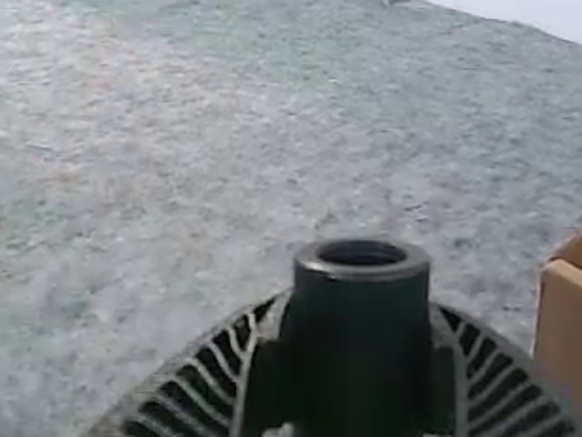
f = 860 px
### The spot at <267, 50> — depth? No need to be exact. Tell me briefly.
The spot at <267, 50> sits 19 in from the camera.

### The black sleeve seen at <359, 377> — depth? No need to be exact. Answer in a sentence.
The black sleeve seen at <359, 377> sits 5 in from the camera.

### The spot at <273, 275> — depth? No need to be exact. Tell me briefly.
The spot at <273, 275> sits 12 in from the camera.

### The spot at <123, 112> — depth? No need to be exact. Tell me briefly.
The spot at <123, 112> sits 16 in from the camera.

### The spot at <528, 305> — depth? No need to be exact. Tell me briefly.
The spot at <528, 305> sits 11 in from the camera.

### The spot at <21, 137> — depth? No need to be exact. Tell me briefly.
The spot at <21, 137> sits 15 in from the camera.

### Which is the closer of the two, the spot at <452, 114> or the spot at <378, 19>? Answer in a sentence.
Weighing the spot at <452, 114> against the spot at <378, 19> for camera distance, the nearer is the spot at <452, 114>.

